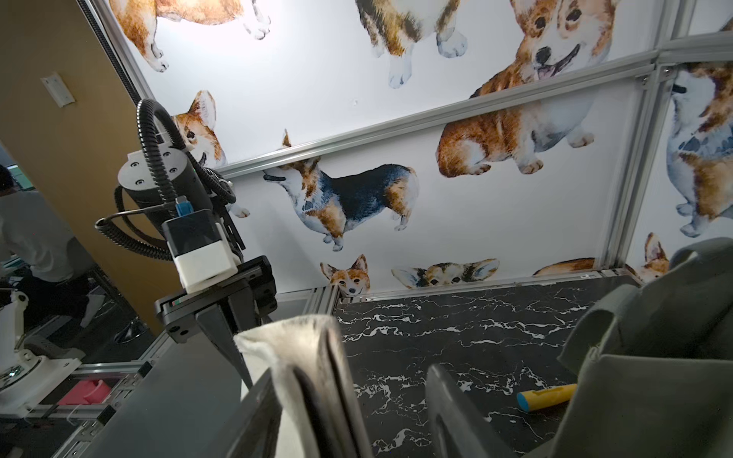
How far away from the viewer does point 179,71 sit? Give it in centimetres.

58.0 cm

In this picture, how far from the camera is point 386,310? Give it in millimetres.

681 mm

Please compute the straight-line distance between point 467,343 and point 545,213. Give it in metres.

0.340 m

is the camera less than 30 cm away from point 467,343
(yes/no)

no

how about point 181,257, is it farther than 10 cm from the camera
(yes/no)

yes

